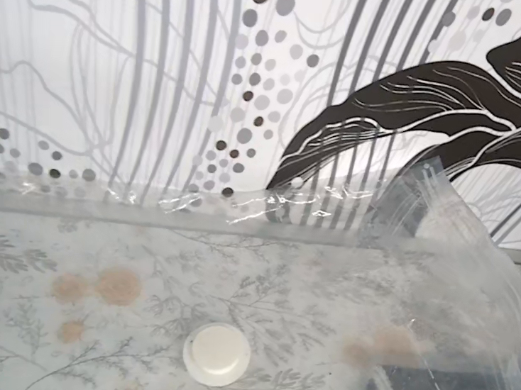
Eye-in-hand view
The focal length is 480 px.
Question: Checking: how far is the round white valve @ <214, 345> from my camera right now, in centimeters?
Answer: 38.4

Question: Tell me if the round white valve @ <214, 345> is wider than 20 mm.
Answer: yes

